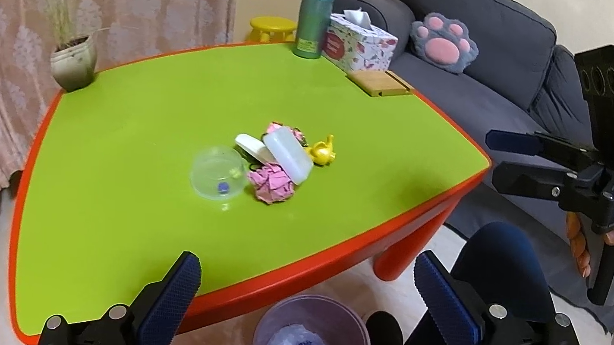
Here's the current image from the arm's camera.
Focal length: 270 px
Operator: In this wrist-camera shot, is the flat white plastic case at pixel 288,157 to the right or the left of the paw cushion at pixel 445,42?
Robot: left
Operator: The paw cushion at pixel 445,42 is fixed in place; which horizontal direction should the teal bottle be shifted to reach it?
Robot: right
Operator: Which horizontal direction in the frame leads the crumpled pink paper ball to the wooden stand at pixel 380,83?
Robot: right
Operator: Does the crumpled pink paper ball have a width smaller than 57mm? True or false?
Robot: true
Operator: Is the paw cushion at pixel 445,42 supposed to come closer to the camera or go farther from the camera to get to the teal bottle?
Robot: closer
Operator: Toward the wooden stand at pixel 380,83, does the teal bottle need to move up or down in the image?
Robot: down
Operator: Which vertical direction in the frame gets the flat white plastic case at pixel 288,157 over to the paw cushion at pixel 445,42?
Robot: up
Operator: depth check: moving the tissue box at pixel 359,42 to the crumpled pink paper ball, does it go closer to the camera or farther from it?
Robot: closer
